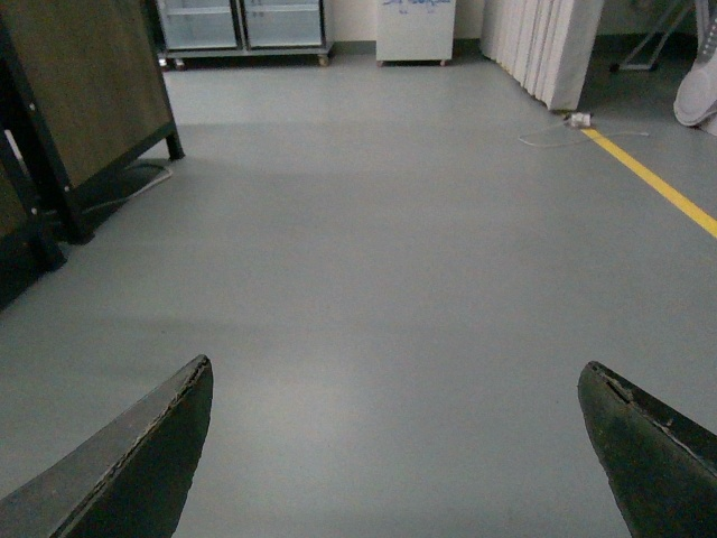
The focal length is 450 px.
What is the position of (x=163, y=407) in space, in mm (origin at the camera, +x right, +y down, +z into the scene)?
(-35, 24, 79)

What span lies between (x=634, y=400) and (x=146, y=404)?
89mm

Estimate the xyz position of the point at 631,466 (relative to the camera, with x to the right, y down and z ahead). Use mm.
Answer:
(51, 36, 83)

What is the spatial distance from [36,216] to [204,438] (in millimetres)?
1253

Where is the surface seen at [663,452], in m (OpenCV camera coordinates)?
(0.051, 0.030, 0.075)

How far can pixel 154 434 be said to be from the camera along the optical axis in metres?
0.074

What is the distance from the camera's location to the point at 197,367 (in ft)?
0.298

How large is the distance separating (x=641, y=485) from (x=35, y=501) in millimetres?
98

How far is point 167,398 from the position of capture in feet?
0.266

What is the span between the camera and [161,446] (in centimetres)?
7.6

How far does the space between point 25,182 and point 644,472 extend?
1299 mm

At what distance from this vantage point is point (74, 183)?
1.177 meters

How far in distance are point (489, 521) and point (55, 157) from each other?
4.074 feet

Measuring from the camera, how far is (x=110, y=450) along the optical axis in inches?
2.72

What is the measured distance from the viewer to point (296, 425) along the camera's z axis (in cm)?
72.7

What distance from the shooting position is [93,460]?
0.067 m

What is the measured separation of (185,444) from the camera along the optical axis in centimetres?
8.5
